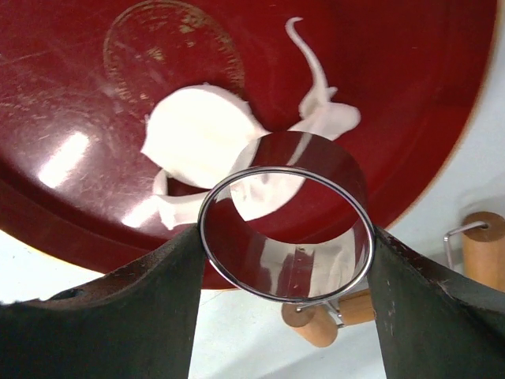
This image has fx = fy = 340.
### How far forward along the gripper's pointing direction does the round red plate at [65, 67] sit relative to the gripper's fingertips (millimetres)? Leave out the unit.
76

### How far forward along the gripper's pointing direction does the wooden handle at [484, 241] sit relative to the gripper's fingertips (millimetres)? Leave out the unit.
35

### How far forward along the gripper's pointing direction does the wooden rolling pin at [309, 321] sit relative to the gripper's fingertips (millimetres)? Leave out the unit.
5

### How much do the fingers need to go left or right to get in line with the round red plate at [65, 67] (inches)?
4.5 left

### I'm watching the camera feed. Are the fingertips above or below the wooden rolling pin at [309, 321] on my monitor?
above

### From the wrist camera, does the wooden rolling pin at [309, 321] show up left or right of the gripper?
right

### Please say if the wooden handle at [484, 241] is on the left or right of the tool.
right

